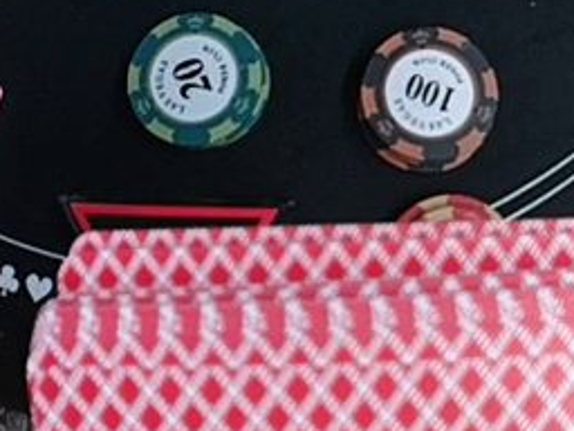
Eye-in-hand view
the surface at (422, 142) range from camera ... 8.5 in
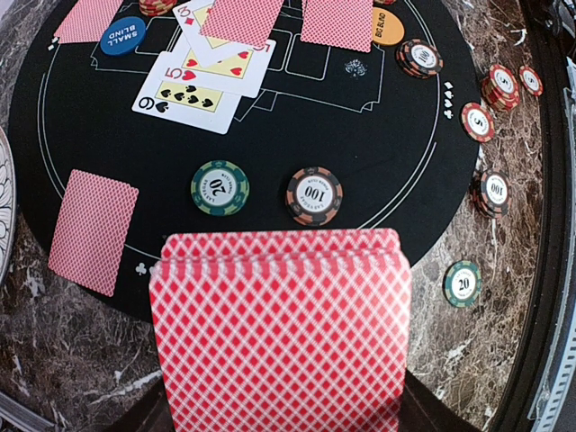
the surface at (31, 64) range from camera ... 9.1 in
